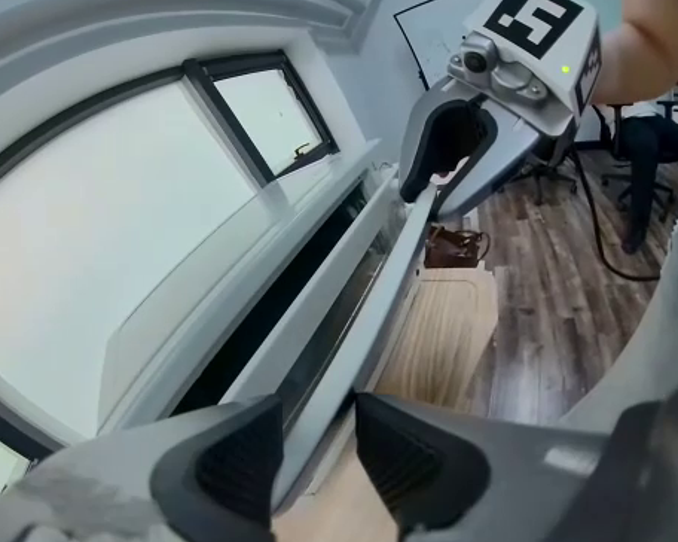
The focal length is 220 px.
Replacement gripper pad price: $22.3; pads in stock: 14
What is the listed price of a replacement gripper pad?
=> A replacement gripper pad is listed at $22.3.
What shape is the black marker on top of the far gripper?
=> Square.
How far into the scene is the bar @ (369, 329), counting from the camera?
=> It's 108 millimetres away.
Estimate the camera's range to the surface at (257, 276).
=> Depth: 149 millimetres.
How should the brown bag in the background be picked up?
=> By its handle.
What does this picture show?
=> Two grippers with black pads are at a long, pale strip beside a window, in a room with a wood-look floor and a seated person in the background.
